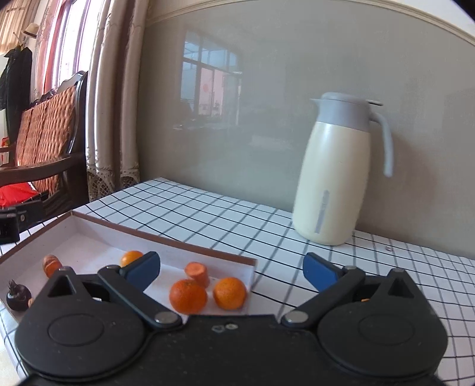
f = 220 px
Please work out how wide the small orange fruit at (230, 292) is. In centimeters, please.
About 3.7 centimeters across.
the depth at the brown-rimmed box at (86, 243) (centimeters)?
Looks like 31.3 centimeters.
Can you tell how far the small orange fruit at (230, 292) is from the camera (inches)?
It's 8.9 inches away.
